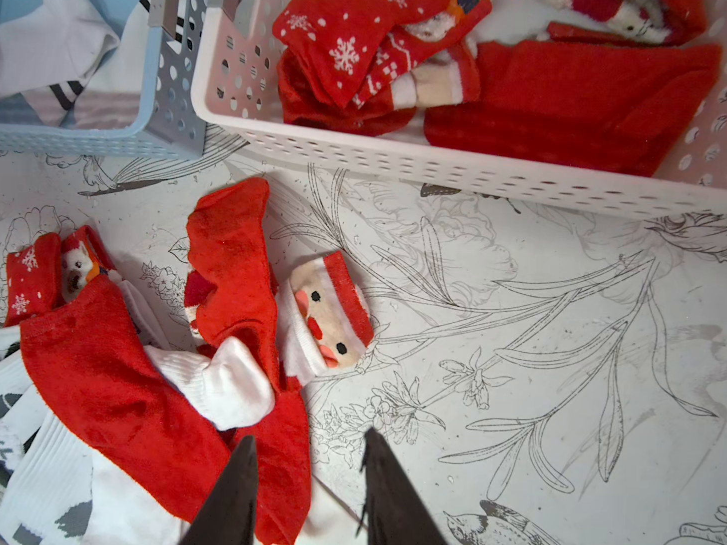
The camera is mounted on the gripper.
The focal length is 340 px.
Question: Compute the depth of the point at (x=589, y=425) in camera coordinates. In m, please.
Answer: It's roughly 0.248 m from the lens.

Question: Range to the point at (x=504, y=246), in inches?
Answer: 10.0 in from the camera.

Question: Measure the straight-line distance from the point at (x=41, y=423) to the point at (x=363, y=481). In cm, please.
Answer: The distance is about 27.2 cm.

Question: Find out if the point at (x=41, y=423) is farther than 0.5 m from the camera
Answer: nope

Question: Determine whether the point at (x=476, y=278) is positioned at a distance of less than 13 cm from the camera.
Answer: nope

